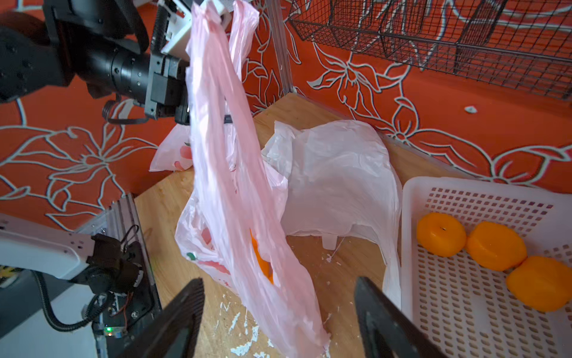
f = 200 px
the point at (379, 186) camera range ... 49.2 centimeters
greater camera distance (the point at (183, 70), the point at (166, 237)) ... the point at (166, 237)
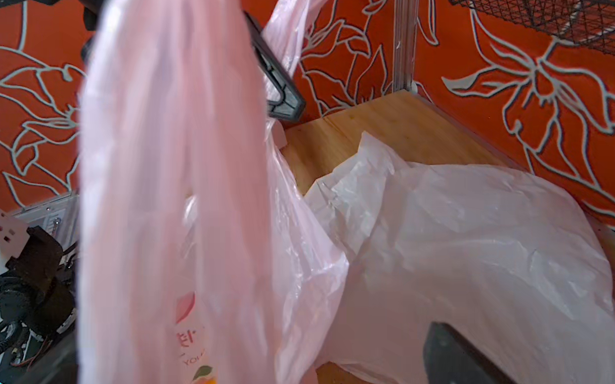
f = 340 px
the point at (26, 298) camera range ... 40.6 centimeters
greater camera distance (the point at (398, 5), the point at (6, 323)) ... the point at (398, 5)
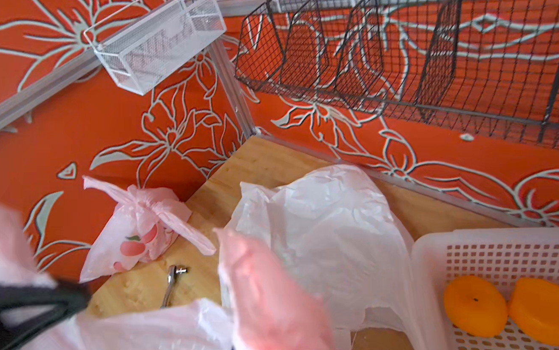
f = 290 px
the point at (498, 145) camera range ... 51.0 centimeters
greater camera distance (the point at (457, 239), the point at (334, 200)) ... the point at (334, 200)
